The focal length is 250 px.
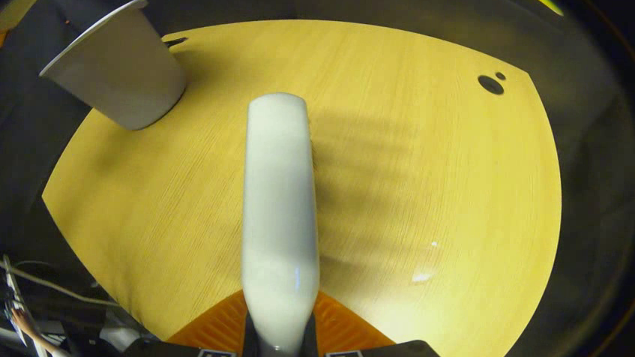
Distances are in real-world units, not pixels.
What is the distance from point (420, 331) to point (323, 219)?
188mm

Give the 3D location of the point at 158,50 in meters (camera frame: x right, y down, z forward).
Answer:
(-0.251, -0.253, 0.280)

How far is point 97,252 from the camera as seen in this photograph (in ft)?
0.815

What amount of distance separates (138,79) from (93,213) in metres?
0.281

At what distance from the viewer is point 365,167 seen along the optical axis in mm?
276

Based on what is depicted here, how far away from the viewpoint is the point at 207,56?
421mm

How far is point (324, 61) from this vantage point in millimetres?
364

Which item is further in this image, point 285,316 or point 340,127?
point 340,127

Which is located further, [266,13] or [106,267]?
[266,13]

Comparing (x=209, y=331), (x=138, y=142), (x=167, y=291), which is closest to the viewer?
(x=209, y=331)

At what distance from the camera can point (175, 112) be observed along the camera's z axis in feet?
1.159

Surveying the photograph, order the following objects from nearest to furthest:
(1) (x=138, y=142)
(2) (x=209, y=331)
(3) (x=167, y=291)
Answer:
(2) (x=209, y=331)
(3) (x=167, y=291)
(1) (x=138, y=142)

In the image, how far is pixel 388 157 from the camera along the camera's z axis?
0.918 feet

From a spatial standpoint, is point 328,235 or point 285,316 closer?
point 285,316

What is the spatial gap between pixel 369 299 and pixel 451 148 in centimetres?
23.1

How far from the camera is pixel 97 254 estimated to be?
24.7 centimetres

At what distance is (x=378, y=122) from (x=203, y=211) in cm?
25.9

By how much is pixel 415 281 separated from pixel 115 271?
0.405 metres

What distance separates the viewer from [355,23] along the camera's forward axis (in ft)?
1.389

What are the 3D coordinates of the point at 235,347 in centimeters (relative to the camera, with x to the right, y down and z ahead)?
(-3.0, 7.8, 6.9)

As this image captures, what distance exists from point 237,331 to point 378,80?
0.379m

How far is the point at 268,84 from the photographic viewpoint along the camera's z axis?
35.1cm

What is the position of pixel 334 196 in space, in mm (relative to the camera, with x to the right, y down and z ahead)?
(19, 23, 265)
